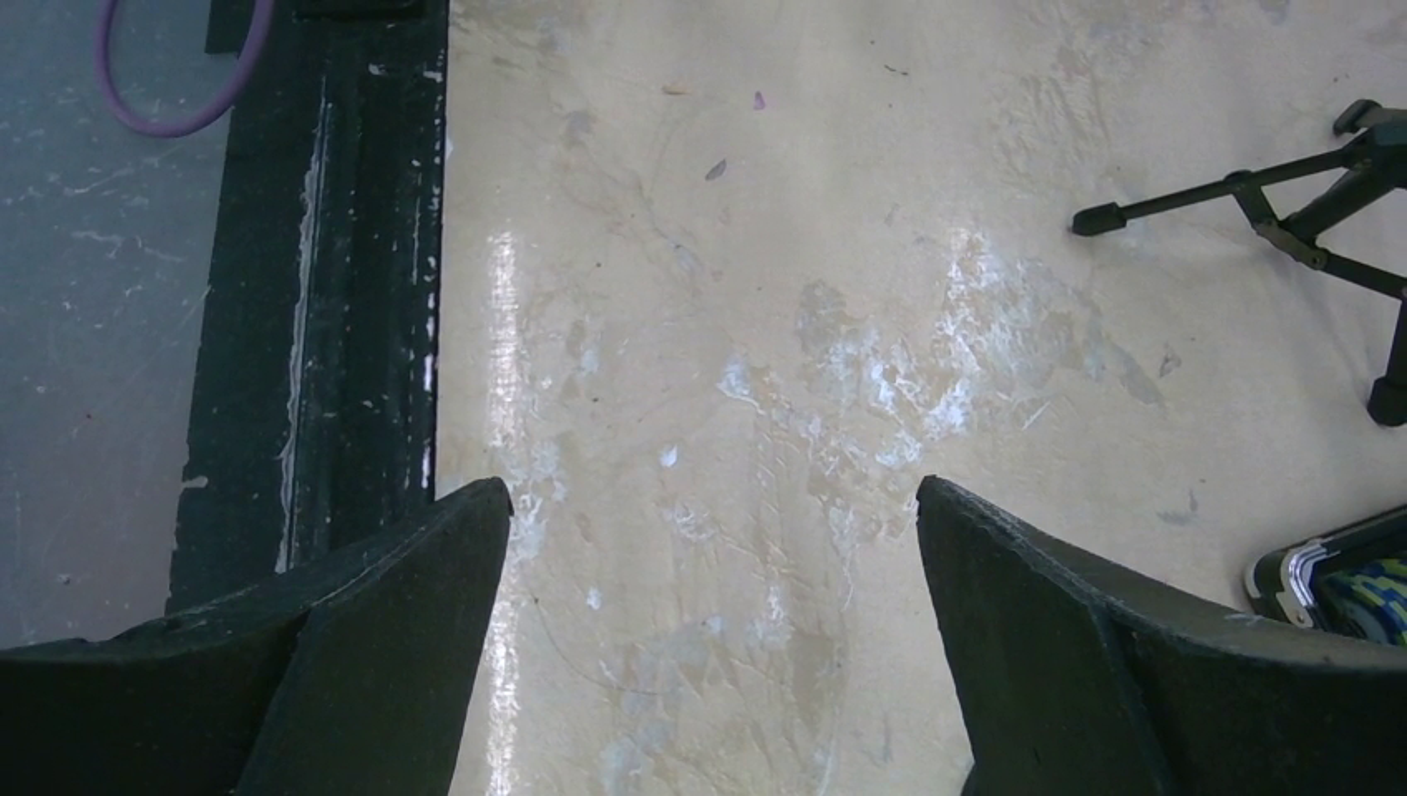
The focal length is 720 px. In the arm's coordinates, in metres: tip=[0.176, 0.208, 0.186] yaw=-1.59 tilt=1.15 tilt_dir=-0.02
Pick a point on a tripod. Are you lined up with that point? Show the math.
Tripod: pixel (1369, 156)
Spot straight below the gripper: (715, 602)
Gap right in the image ≈ 0.251 m
Gap up in the image ≈ 0.156 m
Image right, in the arm's axes = (cos(yaw), sin(yaw)) = (cos(-1.59), sin(-1.59)) = (-0.019, -1.000)
Image up, in the arm's axes = (-sin(yaw), cos(yaw)) = (1.000, -0.019)
Move = gap right * image right + gap up * image up = 0.251 * (-0.019, -1.000) + 0.156 * (1.000, -0.019) = (0.151, -0.254) m
Goal = tip + move = (0.176, 0.208) + (0.151, -0.254) = (0.327, -0.046) m
Distance to move = sqrt(0.151^2 + (-0.254)^2) = 0.295 m
Lined up (within 0.02 m)? 0.295 >= 0.02, so no
